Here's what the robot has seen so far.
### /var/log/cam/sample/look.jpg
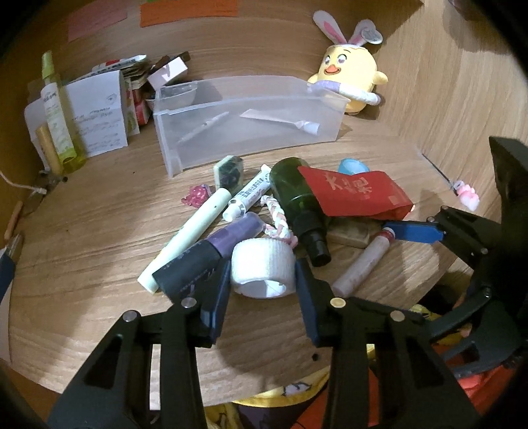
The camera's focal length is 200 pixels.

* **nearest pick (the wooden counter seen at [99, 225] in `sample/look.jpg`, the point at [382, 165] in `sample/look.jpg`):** wooden counter seen at [99, 225] in `sample/look.jpg`
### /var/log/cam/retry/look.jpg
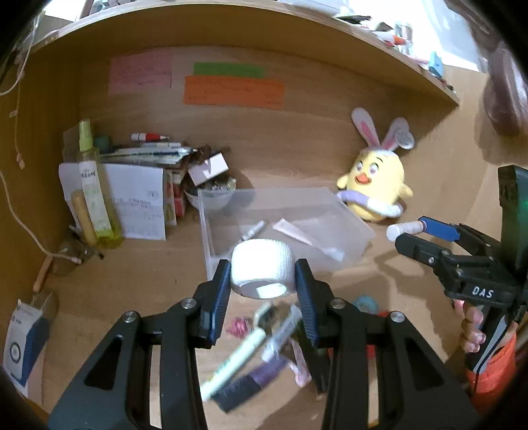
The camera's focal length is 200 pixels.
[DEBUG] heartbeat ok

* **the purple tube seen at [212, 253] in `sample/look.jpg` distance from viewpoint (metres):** 0.123
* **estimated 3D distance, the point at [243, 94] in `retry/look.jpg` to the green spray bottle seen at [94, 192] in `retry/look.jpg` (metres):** 0.331
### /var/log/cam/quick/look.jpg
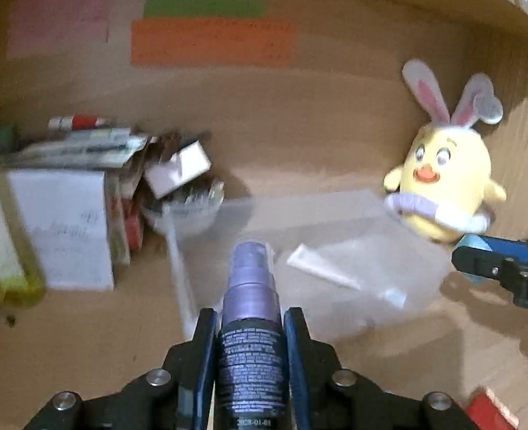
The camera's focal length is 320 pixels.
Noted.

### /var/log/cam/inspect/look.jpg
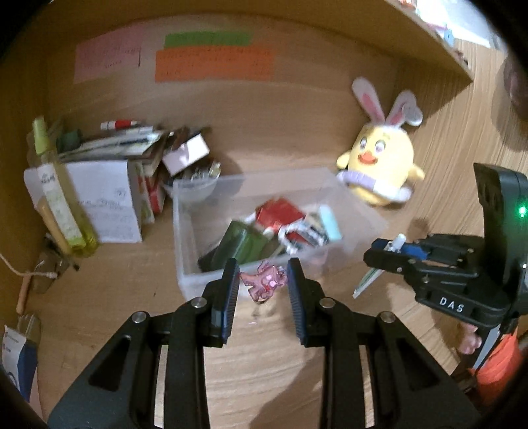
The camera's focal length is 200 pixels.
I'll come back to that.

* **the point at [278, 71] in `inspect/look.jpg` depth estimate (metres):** 0.306
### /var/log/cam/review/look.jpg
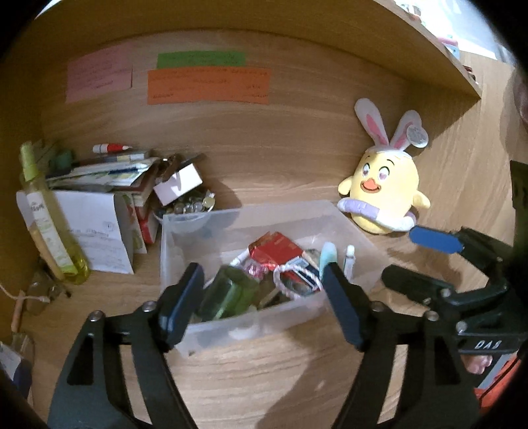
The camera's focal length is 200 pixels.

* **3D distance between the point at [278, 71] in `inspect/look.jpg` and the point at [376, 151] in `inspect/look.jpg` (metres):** 0.239
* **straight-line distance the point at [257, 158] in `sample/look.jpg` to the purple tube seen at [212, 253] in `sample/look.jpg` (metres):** 0.154
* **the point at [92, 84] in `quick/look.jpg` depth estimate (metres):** 0.335
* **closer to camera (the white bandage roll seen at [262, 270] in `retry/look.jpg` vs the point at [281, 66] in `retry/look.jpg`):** white bandage roll seen at [262, 270] in `retry/look.jpg`
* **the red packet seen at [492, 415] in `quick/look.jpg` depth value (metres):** 0.167
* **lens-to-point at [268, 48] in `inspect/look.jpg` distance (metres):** 0.271
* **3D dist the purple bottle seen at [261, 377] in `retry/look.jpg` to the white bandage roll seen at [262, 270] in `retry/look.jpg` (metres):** 0.136
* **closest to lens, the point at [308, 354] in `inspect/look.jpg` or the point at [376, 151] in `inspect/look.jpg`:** point at [308, 354] in `inspect/look.jpg`
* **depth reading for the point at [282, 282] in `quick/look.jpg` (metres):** 0.339
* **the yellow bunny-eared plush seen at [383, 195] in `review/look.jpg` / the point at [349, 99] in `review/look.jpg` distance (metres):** 0.202
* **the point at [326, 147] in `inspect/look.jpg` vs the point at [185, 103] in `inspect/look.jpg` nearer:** point at [185, 103] in `inspect/look.jpg`
